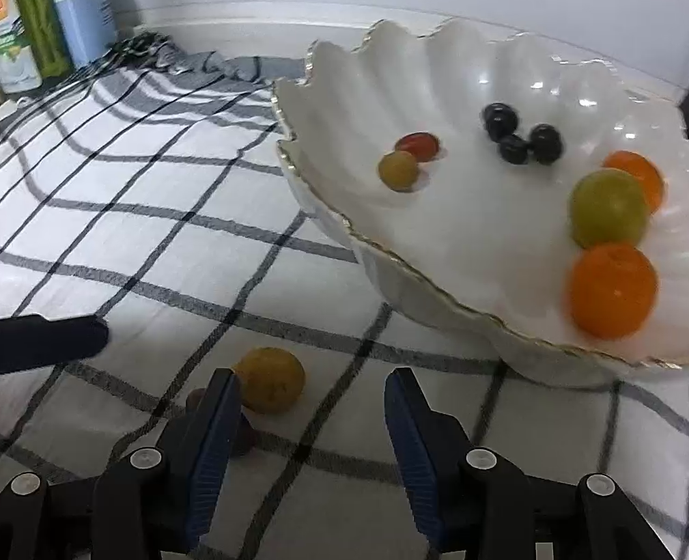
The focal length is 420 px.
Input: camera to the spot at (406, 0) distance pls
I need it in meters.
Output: Depth: 0.315 m.
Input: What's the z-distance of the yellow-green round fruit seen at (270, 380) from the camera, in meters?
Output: Close to 0.151 m.
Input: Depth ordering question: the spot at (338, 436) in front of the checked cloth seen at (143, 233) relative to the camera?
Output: Yes
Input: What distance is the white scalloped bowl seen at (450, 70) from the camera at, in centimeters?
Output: It's roughly 27.6 cm from the lens.
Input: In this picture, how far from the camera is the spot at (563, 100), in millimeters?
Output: Looks like 264 mm.
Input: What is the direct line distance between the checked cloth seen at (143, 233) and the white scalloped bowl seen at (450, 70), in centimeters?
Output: My estimate is 24.0 cm.
